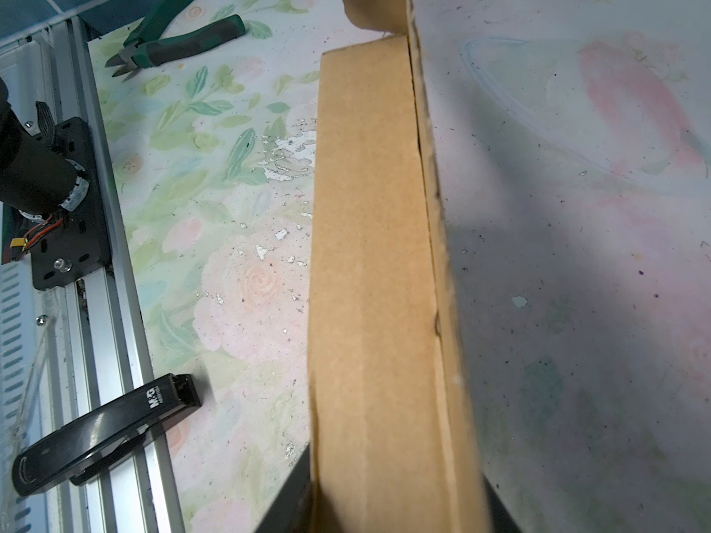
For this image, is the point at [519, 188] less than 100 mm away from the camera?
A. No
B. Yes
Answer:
A. No
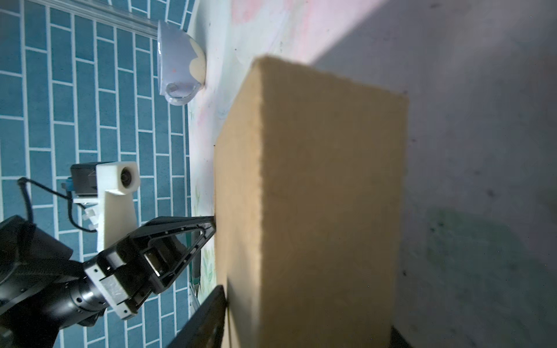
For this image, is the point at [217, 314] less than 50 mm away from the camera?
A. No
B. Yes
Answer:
A. No
